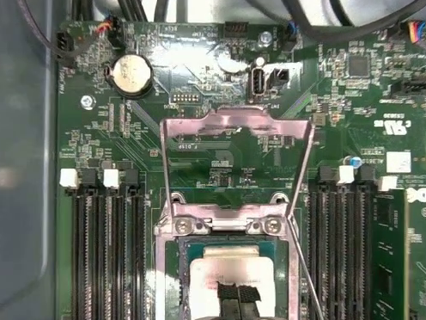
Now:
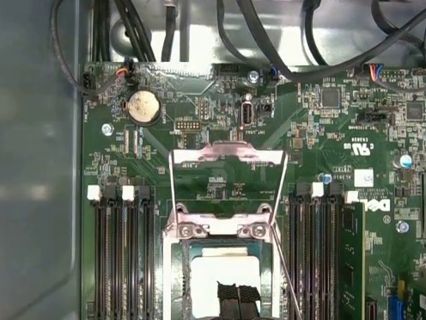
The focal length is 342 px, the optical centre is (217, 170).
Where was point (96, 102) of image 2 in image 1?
[75, 70]
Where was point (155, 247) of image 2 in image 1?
[145, 246]
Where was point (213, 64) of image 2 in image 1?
[216, 25]
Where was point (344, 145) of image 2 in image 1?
[375, 123]
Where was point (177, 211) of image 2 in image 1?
[172, 201]
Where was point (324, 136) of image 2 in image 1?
[351, 111]
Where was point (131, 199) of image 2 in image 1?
[116, 186]
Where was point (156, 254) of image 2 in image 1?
[147, 254]
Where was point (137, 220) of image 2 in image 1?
[124, 213]
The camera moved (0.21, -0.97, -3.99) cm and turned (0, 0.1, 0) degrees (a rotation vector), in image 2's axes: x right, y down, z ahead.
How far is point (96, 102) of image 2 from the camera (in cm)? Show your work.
Same point in image 1: (75, 70)
Lens distortion: small
With the camera's turn undone = (75, 70) rotated by (0, -0.1, 0) degrees = (74, 70)
Parallax in y = 70 − 102 = -32 px
Pixels from centre = 70 − 170 = -100 px
Depth = (focal length × move down − pixels from centre × move ahead) ÷ parallax = (342 × (-0.97) − (-100) × (-3.99)) ÷ (-32) = (-331.74 − 399) ÷ (-32) = -730.74 ÷ (-32) = 22.8 cm
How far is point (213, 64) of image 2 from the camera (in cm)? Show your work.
Same point in image 1: (216, 25)
Lens distortion: small
With the camera's turn undone = (216, 25) rotated by (0, -0.1, 0) degrees = (215, 25)
Parallax in y = 25 − 64 = -39 px
Pixels from centre = 25 − 170 = -145 px
Depth = (focal length × move down − pixels from centre × move ahead) ÷ parallax = (342 × (-0.97) − (-145) × (-3.99)) ÷ (-39) = (-331.74 − 578.55) ÷ (-39) = -910.29 ÷ (-39) = 23.3 cm
